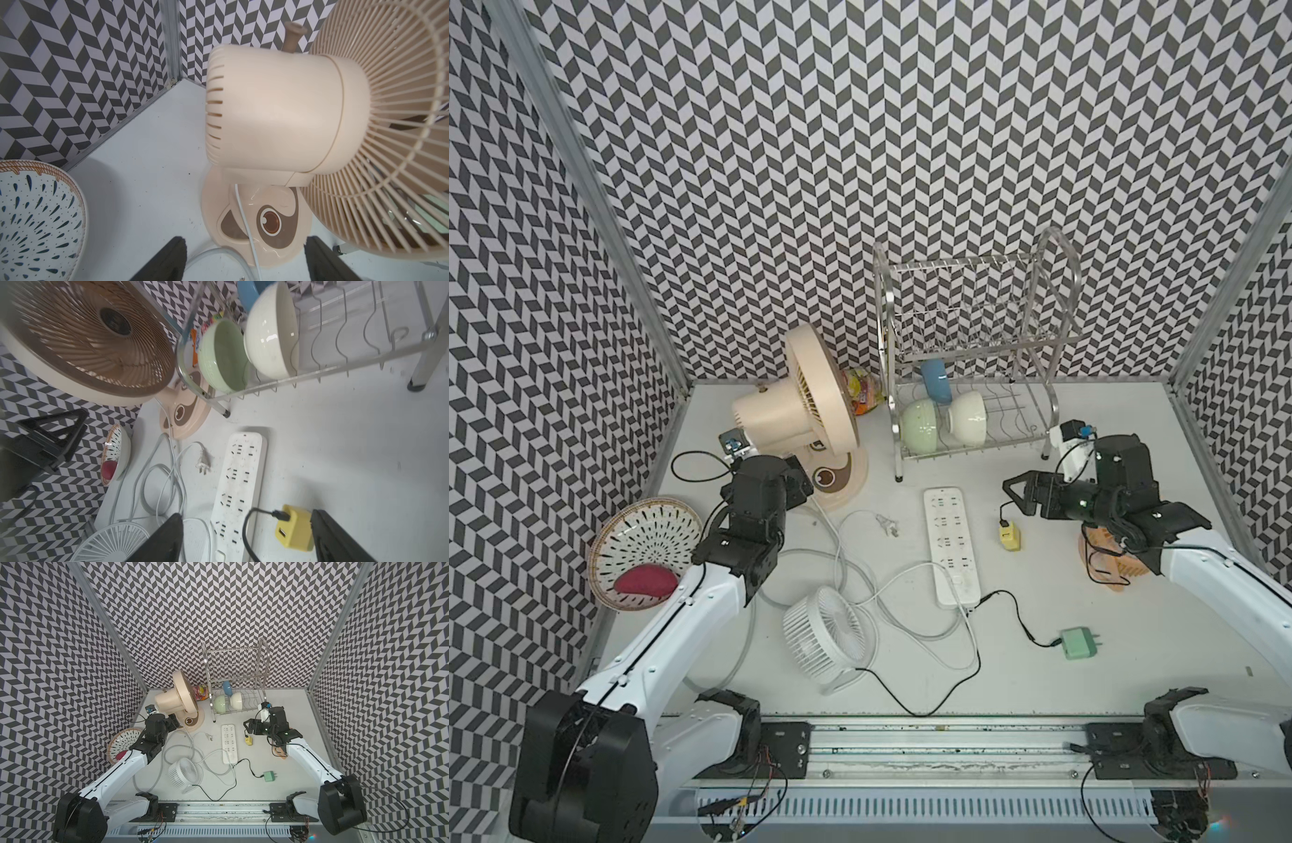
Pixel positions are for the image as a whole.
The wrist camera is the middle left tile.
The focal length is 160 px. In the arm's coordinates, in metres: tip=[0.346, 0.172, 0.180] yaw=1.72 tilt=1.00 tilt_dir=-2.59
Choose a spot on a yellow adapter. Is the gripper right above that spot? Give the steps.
Yellow adapter: pixel (295, 526)
Spot straight below the gripper: (286, 508)
Gap right in the image ≈ 0.008 m
Gap up in the image ≈ -0.015 m
Image right, in the arm's axes = (cos(yaw), sin(yaw)) = (cos(1.72), sin(1.72)) = (-0.149, 0.989)
Image up, in the arm's axes = (-sin(yaw), cos(yaw)) = (-0.989, -0.149)
Move = gap right × image right + gap up × image up = 0.008 × (-0.149, 0.989) + (-0.015) × (-0.989, -0.149) = (0.014, 0.010) m
Goal = tip + move = (0.346, 0.172) + (0.014, 0.010) = (0.360, 0.182) m
Distance to move = √(0.014² + 0.010²) = 0.017 m
Lined up (within 0.02 m)? 0.017 < 0.02, so yes
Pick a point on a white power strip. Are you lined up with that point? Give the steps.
White power strip: pixel (243, 476)
Spot straight below the gripper: (286, 508)
Gap right in the image ≈ -0.070 m
Gap up in the image ≈ 0.043 m
Image right, in the arm's axes = (cos(yaw), sin(yaw)) = (cos(1.72), sin(1.72)) = (-0.149, 0.989)
Image up, in the arm's axes = (-sin(yaw), cos(yaw)) = (-0.989, -0.149)
Move = gap right × image right + gap up × image up = -0.070 × (-0.149, 0.989) + 0.043 × (-0.989, -0.149) = (-0.032, -0.076) m
Goal = tip + move = (0.346, 0.172) + (-0.032, -0.076) = (0.314, 0.096) m
Distance to move = √((-0.032)² + (-0.076)²) = 0.082 m
Lined up (within 0.02 m)? 0.082 ≥ 0.02, so no
